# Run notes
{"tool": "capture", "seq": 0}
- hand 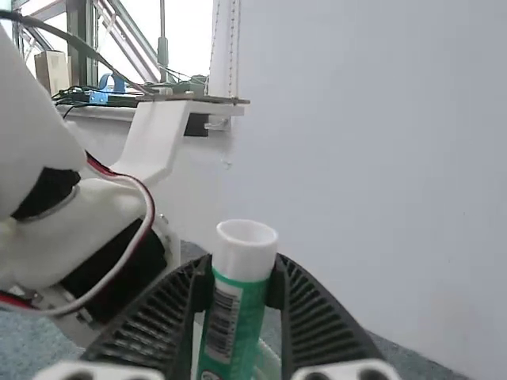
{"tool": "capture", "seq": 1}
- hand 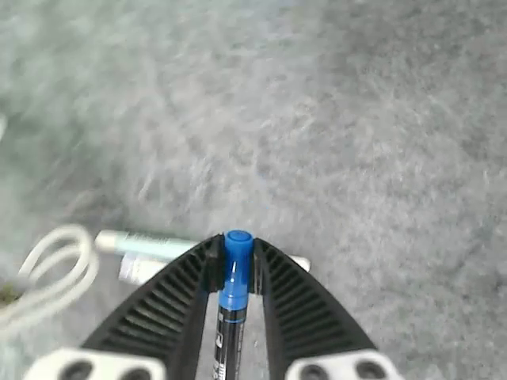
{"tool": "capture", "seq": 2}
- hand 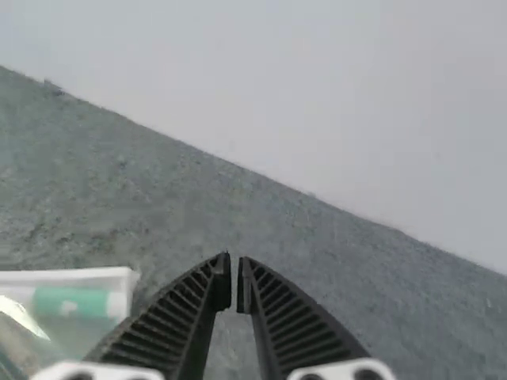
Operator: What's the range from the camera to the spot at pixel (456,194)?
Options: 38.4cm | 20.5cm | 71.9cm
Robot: 38.4cm
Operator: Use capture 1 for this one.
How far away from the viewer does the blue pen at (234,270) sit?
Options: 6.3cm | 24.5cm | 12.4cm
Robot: 12.4cm
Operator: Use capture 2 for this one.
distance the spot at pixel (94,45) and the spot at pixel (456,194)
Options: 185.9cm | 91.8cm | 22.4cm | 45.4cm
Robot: 45.4cm
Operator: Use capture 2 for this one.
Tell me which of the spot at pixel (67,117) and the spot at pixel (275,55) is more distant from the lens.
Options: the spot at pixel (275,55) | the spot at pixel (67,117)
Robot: the spot at pixel (67,117)
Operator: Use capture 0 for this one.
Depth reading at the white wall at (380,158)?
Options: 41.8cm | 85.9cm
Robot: 41.8cm
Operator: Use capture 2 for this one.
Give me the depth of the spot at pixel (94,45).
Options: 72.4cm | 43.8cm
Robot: 43.8cm
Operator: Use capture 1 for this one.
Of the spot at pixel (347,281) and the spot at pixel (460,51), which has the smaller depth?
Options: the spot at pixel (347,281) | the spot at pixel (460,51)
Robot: the spot at pixel (460,51)
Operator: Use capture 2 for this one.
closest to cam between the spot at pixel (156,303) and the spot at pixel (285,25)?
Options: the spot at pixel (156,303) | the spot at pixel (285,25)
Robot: the spot at pixel (156,303)
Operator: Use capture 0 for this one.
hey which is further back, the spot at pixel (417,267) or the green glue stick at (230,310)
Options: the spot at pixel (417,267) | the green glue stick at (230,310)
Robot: the spot at pixel (417,267)
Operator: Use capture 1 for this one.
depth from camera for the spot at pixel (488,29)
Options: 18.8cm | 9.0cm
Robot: 18.8cm
